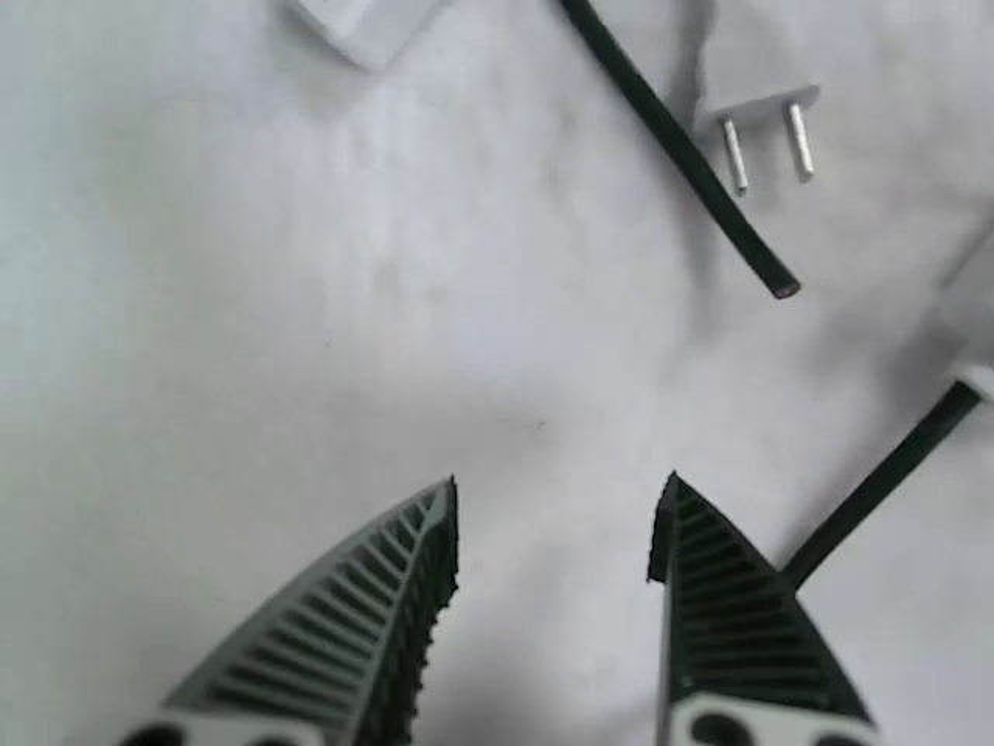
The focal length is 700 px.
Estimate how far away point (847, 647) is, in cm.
14.5
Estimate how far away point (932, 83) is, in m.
0.134
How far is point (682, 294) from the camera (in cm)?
14.5
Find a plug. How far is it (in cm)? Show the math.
Location: (757, 84)
Endpoints: (703, 93), (814, 102)
Apparent span = √((814 - 703)² + (102 - 93)²) = 111 px
Real span ≈ 2.2 cm
Distance = focal length · real span / apparent span = 700 · 2.2 / 111 = 13.9 cm
